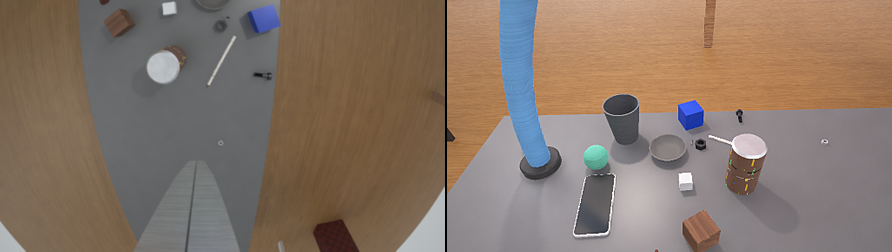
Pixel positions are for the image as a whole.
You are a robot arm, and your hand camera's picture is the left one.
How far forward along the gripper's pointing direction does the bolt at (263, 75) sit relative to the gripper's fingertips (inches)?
approx. 15.9 in
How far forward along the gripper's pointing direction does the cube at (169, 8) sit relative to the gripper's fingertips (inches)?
approx. 15.3 in
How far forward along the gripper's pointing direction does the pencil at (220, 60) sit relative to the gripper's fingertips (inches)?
approx. 16.2 in
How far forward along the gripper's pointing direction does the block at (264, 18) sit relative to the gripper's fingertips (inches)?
approx. 14.4 in
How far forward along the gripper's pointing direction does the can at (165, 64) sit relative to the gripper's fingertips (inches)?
approx. 11.6 in
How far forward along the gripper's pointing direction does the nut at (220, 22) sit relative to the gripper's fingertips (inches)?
approx. 15.9 in
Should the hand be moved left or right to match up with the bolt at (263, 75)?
right
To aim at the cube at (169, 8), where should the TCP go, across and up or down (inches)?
left: 3.5 in, up: 4.7 in
